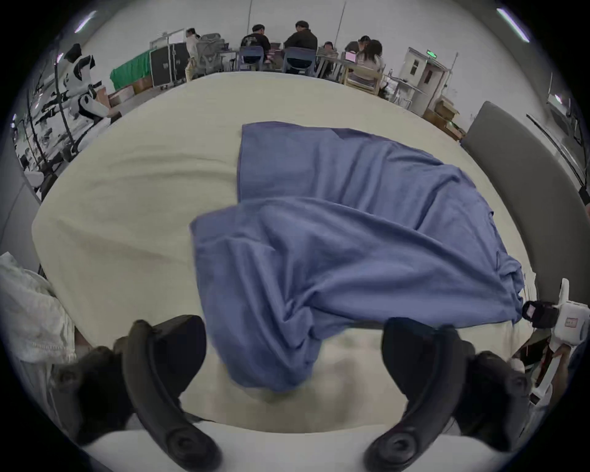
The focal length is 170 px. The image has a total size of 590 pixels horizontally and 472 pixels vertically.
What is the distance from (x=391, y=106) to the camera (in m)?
0.78

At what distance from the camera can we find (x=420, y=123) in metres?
0.75

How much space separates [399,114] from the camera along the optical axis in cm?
73.3

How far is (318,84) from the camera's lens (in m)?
0.74
